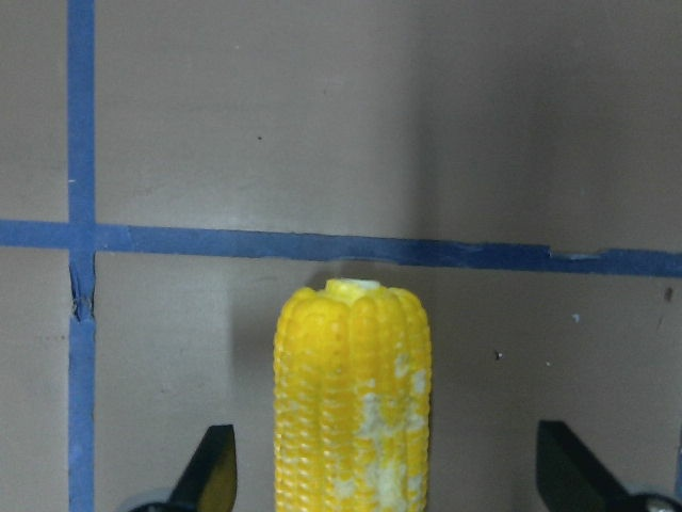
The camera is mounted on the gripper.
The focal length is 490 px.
[INFO] the surface at <624, 51> distance from viewpoint: 18.2 cm.
[INFO] viewer distance to the surface at <540, 49>: 18.2 cm.
[INFO] the surface at <149, 408> camera range: 19.2 cm.
